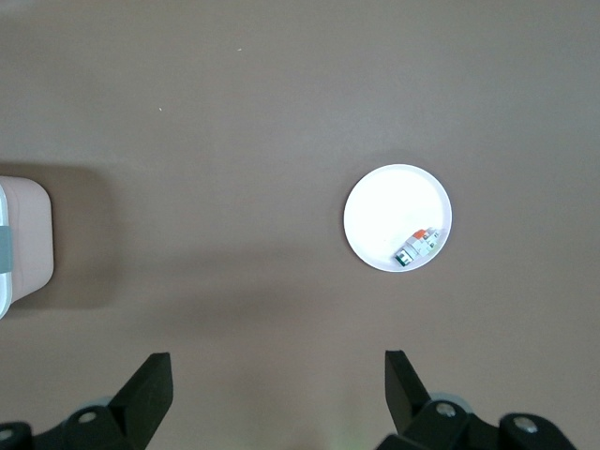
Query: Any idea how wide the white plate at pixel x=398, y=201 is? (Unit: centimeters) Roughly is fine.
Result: 18 centimeters
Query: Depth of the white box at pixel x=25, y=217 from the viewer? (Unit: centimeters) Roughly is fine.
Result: 55 centimeters
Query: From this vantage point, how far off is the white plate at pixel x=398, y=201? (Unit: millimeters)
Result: 626 millimeters
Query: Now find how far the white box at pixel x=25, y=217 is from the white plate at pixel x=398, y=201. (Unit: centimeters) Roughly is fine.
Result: 59 centimeters
